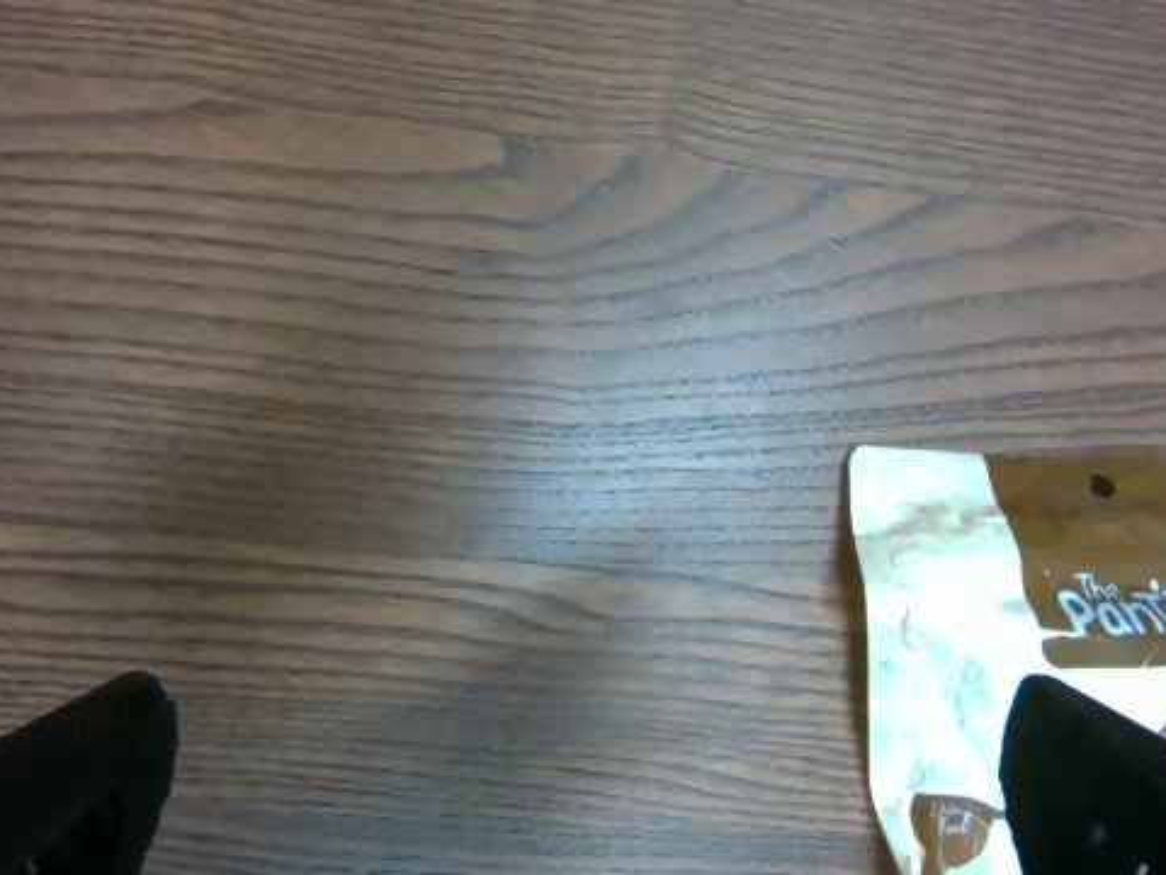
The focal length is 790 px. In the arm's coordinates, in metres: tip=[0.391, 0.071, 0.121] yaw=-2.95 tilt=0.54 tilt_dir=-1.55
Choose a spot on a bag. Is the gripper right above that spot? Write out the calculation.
Bag: pixel (1140, 579)
Where the gripper would land: (527, 593)
Error right in the image ≈ 0.175 m
Error up in the image ≈ 0.006 m
Image right, in the arm's axes = (cos(yaw), sin(yaw)) = (cos(-2.95), sin(-2.95)) = (-0.982, -0.190)
Image up, in the arm's axes = (-sin(yaw), cos(yaw)) = (0.190, -0.982)
Move = error right × image right + error up × image up = 0.175 × (-0.982, -0.190) + 0.006 × (0.190, -0.982) = (-0.171, -0.039) m
Goal = tip + move = (0.391, 0.071) + (-0.171, -0.039) = (0.220, 0.032) m
Length of the move = √((-0.171)² + (-0.039)²) = 0.175 m
Lined up (within 0.02 m)? 0.175 ≥ 0.02, so no
